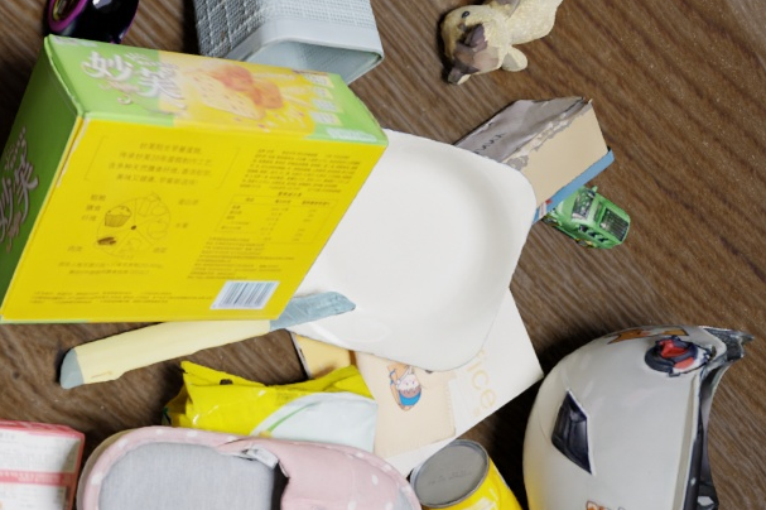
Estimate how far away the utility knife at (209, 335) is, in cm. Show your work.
Edges: (58, 374), (342, 294)
Physical span parallel to the image plane: about 19.7 cm
Apparent span = sqrt((342 - 58)^2 + (374 - 294)^2) = 295 px
Focal length: about 1160 px
Distance from the camera = focal length * physical span / apparent span = 1160 * 19.7 / 295 = 77.5 cm
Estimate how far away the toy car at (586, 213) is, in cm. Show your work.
Edges: (563, 200), (620, 244)
Physical span parallel to the image plane: about 6.1 cm
Apparent span = sqrt((620 - 563)^2 + (244 - 200)^2) = 72 px
Distance from the camera = focal length * physical span / apparent span = 1160 * 6.1 / 72 = 98.3 cm
